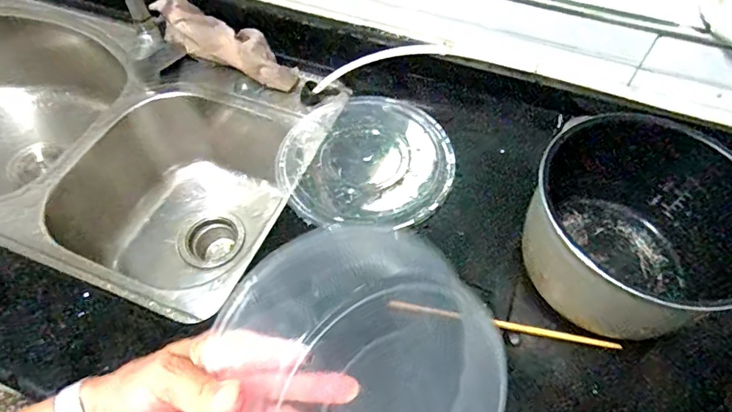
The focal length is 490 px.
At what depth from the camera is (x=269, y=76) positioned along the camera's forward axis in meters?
0.74

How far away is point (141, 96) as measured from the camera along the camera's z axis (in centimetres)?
75.3

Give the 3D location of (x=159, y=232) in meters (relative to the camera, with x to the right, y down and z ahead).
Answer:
(-0.360, 0.046, 0.848)

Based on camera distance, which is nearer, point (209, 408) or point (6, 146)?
point (209, 408)

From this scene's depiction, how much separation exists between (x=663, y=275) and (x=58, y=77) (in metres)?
1.17

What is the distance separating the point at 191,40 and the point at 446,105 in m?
0.41

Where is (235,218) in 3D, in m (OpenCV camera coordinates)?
(-0.230, 0.023, 0.855)

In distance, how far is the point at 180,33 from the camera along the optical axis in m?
0.74

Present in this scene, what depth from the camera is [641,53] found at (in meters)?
0.60

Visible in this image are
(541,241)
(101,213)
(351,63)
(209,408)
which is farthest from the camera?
(101,213)

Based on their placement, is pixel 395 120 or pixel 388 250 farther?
pixel 395 120

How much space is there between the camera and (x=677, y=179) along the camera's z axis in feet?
1.83

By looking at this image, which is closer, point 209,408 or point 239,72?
point 209,408

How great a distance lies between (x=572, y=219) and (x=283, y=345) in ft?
1.40

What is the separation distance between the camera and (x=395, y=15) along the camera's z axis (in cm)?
71.5

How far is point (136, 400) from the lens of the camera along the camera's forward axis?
0.992ft

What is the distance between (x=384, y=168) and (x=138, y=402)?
0.41m

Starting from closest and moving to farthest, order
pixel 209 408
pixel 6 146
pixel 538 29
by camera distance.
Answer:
pixel 209 408 < pixel 538 29 < pixel 6 146

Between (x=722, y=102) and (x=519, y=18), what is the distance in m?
0.27

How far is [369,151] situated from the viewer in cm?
65.2

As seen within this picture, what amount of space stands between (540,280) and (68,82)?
104.3 cm

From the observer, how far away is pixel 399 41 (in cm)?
71.7

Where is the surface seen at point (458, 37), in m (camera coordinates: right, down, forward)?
(0.130, -0.238, 0.685)
